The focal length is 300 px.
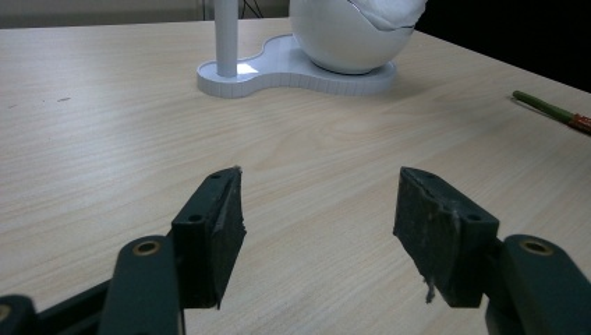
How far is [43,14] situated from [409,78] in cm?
145.2

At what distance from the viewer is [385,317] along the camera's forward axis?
135mm

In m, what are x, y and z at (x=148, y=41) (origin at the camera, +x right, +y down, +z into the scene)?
(-0.180, -0.156, 0.372)

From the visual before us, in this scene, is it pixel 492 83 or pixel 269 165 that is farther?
pixel 492 83

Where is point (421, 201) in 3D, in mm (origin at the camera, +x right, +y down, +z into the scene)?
(36, 10, 86)

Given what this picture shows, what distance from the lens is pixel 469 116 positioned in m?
0.32

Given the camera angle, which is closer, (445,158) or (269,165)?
(269,165)

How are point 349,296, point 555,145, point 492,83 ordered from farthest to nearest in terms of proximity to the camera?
point 492,83, point 555,145, point 349,296

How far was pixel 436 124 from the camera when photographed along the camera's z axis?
0.974ft

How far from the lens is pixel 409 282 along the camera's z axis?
151 mm

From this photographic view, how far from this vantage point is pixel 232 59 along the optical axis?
281 millimetres

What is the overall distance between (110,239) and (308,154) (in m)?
0.14

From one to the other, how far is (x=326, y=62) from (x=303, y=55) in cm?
5.5

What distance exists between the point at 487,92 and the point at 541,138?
102mm

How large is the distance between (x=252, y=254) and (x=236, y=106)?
0.16 meters

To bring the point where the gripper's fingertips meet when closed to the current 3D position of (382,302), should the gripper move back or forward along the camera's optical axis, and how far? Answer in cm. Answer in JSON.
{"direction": "forward", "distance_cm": 2.8}

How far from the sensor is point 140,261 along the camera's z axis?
0.06 metres

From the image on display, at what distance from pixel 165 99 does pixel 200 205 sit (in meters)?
0.22

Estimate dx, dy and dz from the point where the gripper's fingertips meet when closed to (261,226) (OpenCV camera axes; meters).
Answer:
(-0.029, 0.026, 0.054)

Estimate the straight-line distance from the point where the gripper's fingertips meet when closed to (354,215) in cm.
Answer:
8.0

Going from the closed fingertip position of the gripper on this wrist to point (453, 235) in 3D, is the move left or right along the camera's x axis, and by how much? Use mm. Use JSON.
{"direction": "right", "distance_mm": 27}

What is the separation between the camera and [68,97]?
0.25 m

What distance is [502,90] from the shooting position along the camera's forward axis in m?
0.40

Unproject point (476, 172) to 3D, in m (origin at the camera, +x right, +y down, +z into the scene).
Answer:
(0.146, 0.004, 0.241)

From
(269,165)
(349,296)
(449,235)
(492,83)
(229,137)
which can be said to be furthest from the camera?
(492,83)

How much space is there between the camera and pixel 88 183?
6.81 inches

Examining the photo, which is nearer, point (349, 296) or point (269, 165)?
point (349, 296)
